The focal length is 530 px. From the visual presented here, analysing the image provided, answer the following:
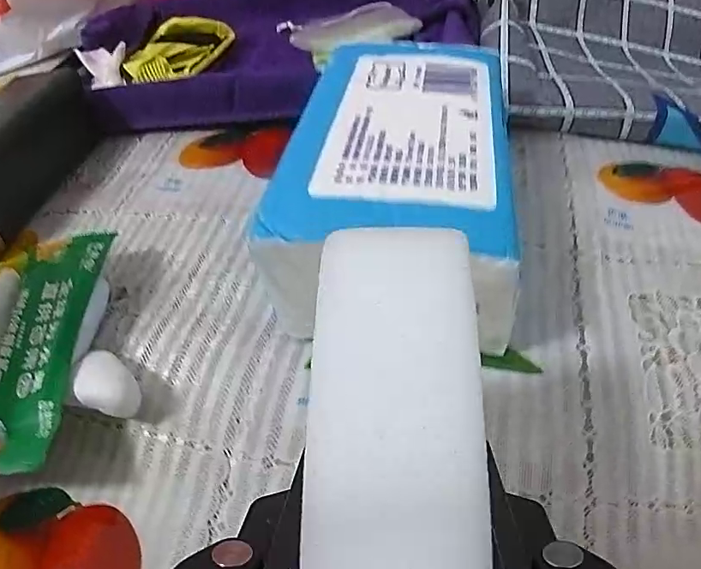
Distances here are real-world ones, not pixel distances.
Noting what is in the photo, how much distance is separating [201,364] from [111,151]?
204mm

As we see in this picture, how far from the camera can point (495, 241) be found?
160mm

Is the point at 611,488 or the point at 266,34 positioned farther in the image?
the point at 266,34

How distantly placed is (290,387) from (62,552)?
0.359 feet

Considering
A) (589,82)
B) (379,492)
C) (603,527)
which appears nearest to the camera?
(379,492)

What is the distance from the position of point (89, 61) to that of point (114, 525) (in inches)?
15.08

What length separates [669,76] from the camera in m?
0.321

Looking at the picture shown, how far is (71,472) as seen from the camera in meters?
0.176

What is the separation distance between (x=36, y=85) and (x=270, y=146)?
6.68 inches

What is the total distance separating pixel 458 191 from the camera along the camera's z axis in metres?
0.174

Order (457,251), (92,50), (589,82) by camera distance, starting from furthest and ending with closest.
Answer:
1. (92,50)
2. (589,82)
3. (457,251)

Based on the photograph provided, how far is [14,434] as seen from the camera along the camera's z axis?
16.3 cm

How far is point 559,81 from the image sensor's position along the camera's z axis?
294 millimetres

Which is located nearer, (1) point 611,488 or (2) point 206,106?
(1) point 611,488

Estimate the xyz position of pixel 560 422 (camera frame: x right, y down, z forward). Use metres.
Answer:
(0.074, 0.049, 0.174)

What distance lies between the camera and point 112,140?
338mm

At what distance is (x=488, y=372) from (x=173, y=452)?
0.398ft

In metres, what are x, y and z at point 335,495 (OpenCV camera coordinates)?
(-0.003, 0.034, 0.080)

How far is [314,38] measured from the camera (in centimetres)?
35.4

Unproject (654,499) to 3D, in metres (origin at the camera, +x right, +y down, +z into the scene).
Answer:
(0.103, 0.073, 0.148)

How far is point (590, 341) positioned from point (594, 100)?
0.541 ft

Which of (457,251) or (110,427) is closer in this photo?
(457,251)

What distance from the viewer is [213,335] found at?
0.214m
